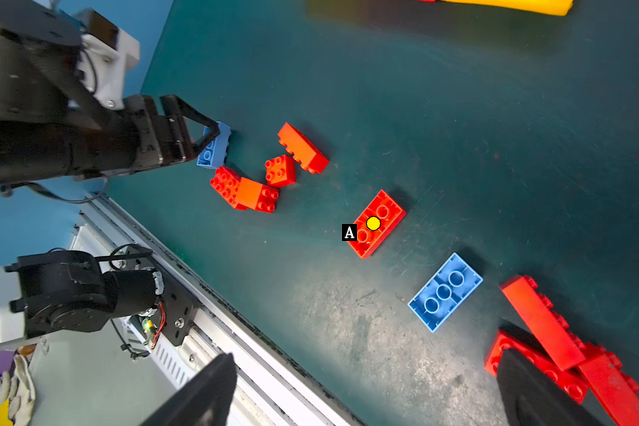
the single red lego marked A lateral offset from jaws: Right: 2.3 cm
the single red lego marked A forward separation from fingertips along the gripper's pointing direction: 19.3 cm
